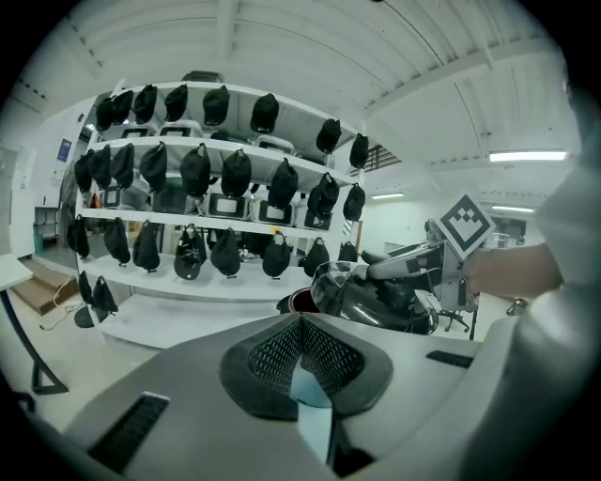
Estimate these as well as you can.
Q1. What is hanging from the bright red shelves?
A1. The shelves are white, not red; black bags hang from them.

Q2. ok so the point at x=371, y=299 and point x=314, y=262, which one is further away from the camera in this shot
A2. Point x=314, y=262.

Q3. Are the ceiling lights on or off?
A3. They are on.

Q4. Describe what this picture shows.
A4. A wide-angle view from a gripper shows a white room with shelves hung with black bags, a dark rounded object with a clear part, and a person's arm beside a device with a black-and-white marker.

Q5. Please report the distance between the lens and point x=363, y=283.
A5. 0.208 metres.

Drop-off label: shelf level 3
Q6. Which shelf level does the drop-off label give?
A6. Shelf level 3

